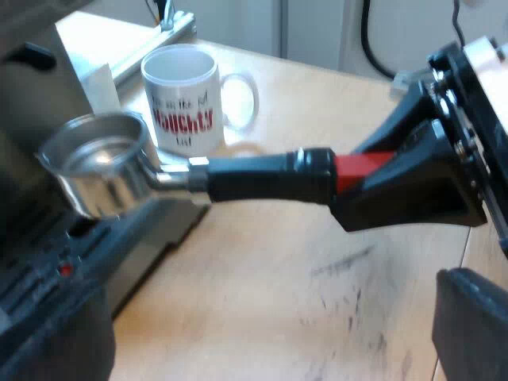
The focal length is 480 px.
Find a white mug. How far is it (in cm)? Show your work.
Location: (184, 83)
Opposite edges: (150, 108), (255, 85)
Span in the image = √((255 - 150)² + (108 - 85)²) = 107 px
Real span ≈ 11.7 cm
Depth = focal length × real span / span in the image = 480 × 11.7 / 107 = 52.5 cm
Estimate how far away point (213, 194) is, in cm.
27.1
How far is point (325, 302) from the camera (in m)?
0.414
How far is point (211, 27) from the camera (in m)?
1.535
